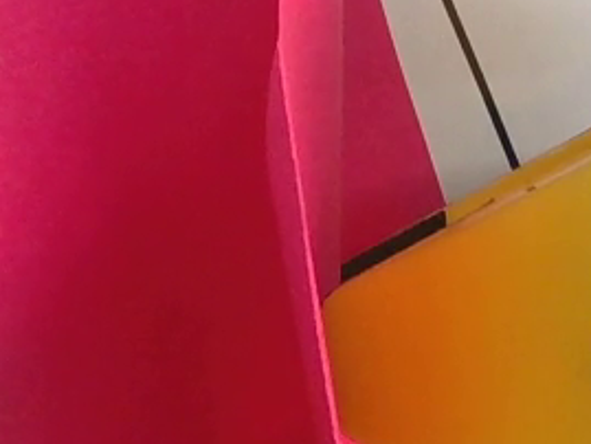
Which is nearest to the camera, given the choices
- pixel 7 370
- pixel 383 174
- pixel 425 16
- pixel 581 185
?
pixel 581 185

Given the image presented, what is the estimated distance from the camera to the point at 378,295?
8.5 cm

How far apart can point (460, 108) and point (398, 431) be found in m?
0.105

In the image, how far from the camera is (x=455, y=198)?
0.539 feet

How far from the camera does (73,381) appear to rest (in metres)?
0.101

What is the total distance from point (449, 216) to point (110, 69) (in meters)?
0.060

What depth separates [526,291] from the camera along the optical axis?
0.071 metres

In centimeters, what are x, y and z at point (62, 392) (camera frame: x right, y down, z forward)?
(-2.6, 1.9, 10.0)

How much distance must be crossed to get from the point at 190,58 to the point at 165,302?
0.038 metres

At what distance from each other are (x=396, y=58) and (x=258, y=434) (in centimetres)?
8.2

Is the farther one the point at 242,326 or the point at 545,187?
the point at 242,326

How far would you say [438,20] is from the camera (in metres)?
0.182

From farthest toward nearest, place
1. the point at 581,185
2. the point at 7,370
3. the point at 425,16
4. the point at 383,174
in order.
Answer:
1. the point at 425,16
2. the point at 383,174
3. the point at 7,370
4. the point at 581,185

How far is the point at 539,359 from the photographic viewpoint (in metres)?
0.071

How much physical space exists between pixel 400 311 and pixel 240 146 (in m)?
0.054

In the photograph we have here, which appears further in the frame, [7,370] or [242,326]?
[242,326]

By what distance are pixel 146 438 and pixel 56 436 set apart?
0.011m

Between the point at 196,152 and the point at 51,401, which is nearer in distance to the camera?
the point at 51,401

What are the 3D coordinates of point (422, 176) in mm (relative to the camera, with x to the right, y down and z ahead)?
(23, -8, 159)

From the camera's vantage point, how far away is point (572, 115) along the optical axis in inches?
8.20

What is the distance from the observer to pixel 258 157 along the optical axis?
0.430 feet

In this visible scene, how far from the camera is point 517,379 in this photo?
72mm

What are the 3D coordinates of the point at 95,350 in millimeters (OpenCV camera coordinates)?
(-24, 15, 104)
